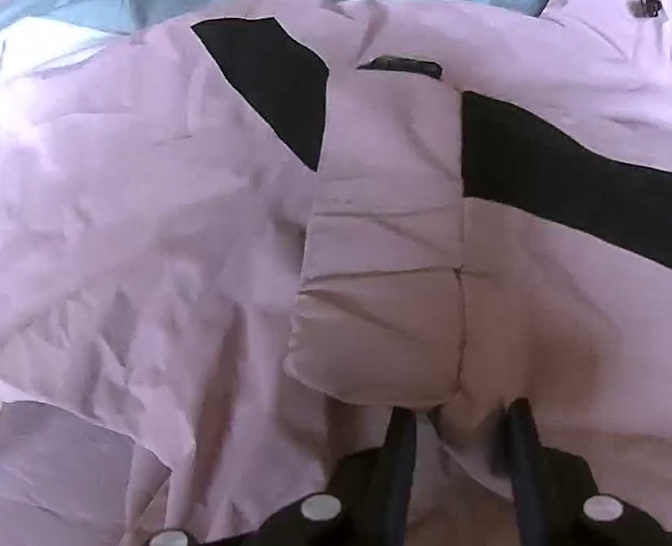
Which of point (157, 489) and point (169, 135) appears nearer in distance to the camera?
point (157, 489)

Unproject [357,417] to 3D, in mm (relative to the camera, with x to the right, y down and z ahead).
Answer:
(5, 41, 141)

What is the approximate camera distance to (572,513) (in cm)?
7.2

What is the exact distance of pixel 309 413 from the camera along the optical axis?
0.140 meters

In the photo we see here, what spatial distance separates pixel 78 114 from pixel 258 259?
15.7cm

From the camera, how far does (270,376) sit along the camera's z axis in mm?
147

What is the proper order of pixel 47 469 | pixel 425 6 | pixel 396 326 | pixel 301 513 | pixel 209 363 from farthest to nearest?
pixel 425 6 > pixel 47 469 > pixel 209 363 > pixel 396 326 > pixel 301 513

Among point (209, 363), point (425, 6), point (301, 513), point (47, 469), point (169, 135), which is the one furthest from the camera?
point (425, 6)

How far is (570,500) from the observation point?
7.6 cm

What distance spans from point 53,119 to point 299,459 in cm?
23.2

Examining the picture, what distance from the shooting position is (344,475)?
3.64 inches

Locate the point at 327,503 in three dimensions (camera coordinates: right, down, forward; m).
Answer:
(-0.003, 0.039, 0.080)

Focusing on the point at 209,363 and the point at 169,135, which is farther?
the point at 169,135

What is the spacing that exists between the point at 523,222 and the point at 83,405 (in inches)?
6.17

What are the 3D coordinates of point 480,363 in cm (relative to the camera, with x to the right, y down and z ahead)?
(3.6, 2.3, 12.3)

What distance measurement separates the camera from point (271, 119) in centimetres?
20.8

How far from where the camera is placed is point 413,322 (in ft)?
0.392

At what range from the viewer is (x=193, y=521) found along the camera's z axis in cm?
12.3

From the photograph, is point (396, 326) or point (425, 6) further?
point (425, 6)

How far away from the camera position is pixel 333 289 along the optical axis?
0.122 metres

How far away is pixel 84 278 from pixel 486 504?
16.0cm

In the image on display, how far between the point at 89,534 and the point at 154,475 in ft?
0.196

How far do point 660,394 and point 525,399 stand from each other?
0.053 metres
